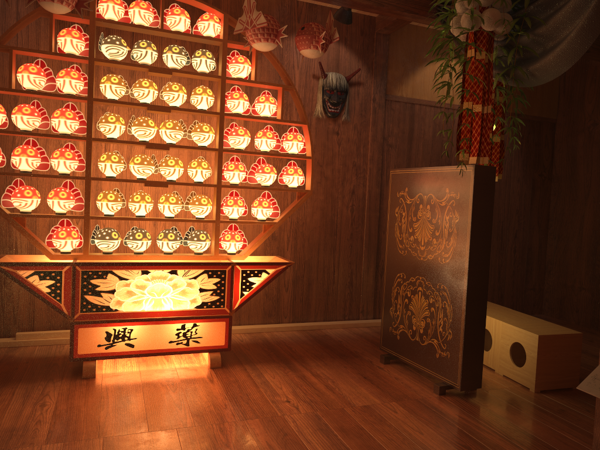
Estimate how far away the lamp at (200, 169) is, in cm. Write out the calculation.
Edge pixels: (191, 160), (206, 179)
Actual span ≈ 14.3 cm
Span in pixels = √((206 − 191)² + (179 − 160)²) = 24 px
Focal length ≈ 520 px
Depth = focal length × actual span / span in pixels = 520 × 14.3 / 24 = 309.8 cm
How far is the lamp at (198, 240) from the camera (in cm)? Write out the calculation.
Edge pixels: (186, 232), (207, 248)
Actual span ≈ 16.7 cm
Span in pixels = √((207 − 186)² + (248 − 232)²) = 26 px
Depth = focal length × actual span / span in pixels = 520 × 16.7 / 26 = 334.0 cm
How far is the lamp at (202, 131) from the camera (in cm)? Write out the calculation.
Edge pixels: (190, 125), (212, 141)
Actual span ≈ 16.8 cm
Span in pixels = √((212 − 190)² + (141 − 125)²) = 27 px
Depth = focal length × actual span / span in pixels = 520 × 16.8 / 27 = 323.6 cm
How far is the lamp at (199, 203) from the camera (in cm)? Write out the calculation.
Edge pixels: (188, 196), (210, 211)
Actual span ≈ 16.8 cm
Span in pixels = √((210 − 188)² + (211 − 196)²) = 27 px
Depth = focal length × actual span / span in pixels = 520 × 16.8 / 27 = 323.6 cm
